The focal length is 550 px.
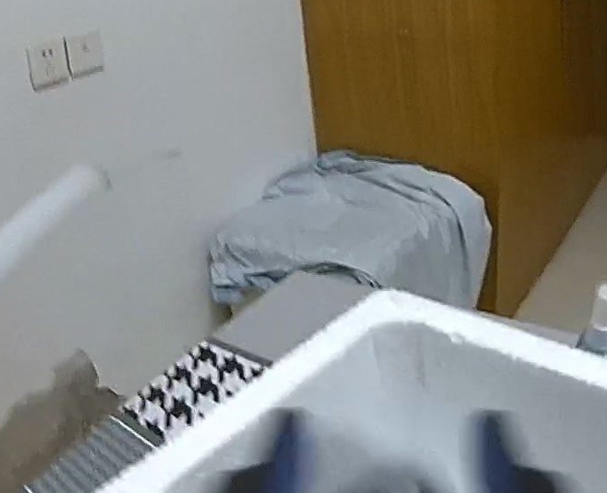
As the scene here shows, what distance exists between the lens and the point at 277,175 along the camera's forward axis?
156.3cm

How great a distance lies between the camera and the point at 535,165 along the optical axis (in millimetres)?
1604

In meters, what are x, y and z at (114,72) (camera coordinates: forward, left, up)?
(1.094, 0.418, 0.376)

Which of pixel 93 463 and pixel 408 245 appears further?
pixel 408 245

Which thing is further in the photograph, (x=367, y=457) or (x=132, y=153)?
(x=132, y=153)

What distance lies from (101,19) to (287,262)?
2.232 ft

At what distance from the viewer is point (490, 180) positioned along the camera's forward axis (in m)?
1.367

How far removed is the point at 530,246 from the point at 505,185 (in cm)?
40.8

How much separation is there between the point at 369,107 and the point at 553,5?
2.367 ft

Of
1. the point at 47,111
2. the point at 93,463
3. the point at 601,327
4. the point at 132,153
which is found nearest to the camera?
the point at 601,327

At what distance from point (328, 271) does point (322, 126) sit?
0.639 meters

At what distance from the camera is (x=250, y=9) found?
1344 mm

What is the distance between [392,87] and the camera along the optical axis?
1430mm

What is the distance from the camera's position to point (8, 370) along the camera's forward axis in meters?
1.010

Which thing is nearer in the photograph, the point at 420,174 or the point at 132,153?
the point at 132,153

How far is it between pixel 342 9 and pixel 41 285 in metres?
1.040

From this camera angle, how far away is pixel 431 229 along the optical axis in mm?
1237

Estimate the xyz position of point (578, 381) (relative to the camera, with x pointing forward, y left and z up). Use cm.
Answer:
(18.3, -10.3, -5.1)

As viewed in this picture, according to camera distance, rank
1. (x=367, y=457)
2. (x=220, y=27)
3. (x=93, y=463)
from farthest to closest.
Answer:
(x=220, y=27) → (x=93, y=463) → (x=367, y=457)

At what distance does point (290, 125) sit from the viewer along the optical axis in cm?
156.4

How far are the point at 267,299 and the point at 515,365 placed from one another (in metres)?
0.404

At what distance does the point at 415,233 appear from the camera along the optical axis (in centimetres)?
120.0

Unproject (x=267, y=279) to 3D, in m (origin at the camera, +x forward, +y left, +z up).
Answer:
(1.251, 0.083, -0.076)
